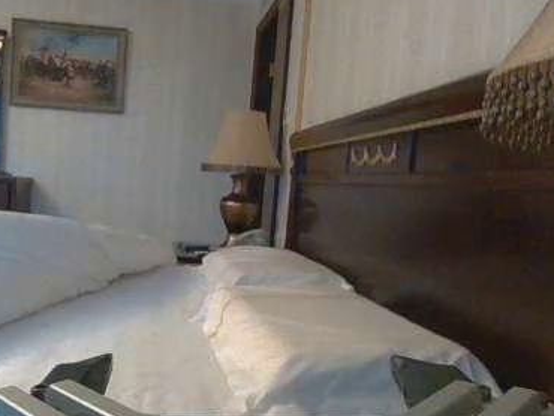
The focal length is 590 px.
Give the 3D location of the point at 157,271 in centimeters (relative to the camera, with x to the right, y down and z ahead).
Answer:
(-46.7, 24.9, 226.0)

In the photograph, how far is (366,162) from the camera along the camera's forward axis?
1.814 meters

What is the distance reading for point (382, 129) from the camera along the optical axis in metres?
1.682

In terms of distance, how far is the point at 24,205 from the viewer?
396.3 cm

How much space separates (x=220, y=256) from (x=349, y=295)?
829mm

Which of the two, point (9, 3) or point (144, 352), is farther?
point (9, 3)

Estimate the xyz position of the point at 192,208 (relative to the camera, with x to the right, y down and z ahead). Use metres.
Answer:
(-0.634, 0.007, 4.340)

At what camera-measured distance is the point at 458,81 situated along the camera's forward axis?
4.313ft

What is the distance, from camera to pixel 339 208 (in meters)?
2.043

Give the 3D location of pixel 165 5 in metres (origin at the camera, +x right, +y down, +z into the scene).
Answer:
(-0.812, -1.468, 4.244)

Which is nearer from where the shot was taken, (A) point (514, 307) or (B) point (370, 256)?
(A) point (514, 307)

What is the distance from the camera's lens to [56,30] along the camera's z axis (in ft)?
13.411

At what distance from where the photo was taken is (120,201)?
13.893 ft

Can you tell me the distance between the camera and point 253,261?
2.054 metres

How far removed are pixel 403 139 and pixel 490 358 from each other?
641 millimetres

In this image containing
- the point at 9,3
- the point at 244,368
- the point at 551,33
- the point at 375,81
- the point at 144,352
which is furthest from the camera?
the point at 9,3

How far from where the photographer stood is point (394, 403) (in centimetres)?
93.1

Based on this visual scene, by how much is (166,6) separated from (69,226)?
3.023 meters

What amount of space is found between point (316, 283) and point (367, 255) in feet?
0.585

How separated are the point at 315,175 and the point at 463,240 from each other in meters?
1.160

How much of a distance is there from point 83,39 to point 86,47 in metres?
0.056

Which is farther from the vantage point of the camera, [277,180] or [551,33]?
[277,180]

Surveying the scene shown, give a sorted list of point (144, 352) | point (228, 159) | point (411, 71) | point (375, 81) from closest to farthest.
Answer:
point (144, 352), point (411, 71), point (375, 81), point (228, 159)
